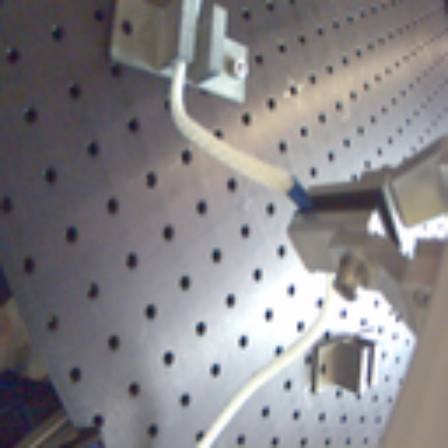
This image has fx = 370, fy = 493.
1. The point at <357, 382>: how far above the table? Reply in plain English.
Its height is 2.6 cm.
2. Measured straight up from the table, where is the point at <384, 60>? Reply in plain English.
It's 0.0 cm up.
